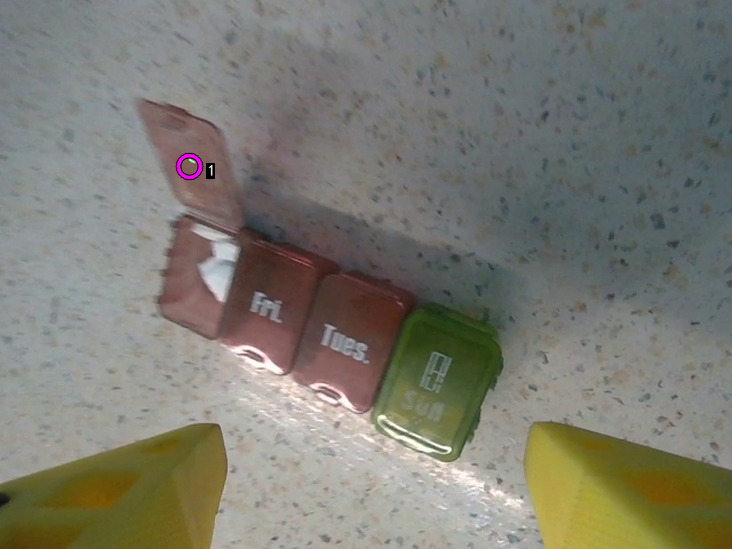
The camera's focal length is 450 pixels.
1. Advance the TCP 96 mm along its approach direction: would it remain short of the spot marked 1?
no
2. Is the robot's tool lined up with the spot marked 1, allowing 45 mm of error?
no
